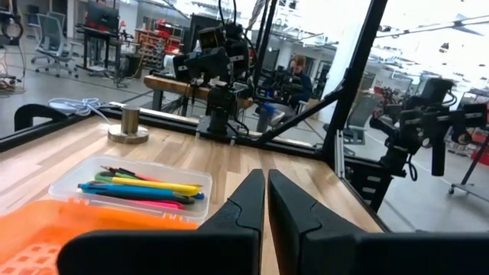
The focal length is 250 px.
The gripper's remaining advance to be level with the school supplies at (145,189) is 9.8 inches.
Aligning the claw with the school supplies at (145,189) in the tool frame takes 6.8 inches to the left and 6.1 inches down.
